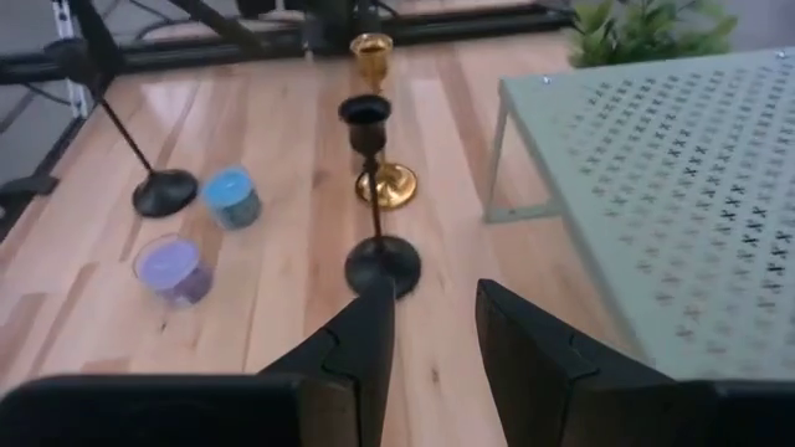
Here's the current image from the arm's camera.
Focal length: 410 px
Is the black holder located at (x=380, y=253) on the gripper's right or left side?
left
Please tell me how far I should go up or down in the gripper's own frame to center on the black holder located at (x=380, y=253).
93 mm down
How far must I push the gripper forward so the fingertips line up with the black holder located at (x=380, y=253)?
around 228 mm
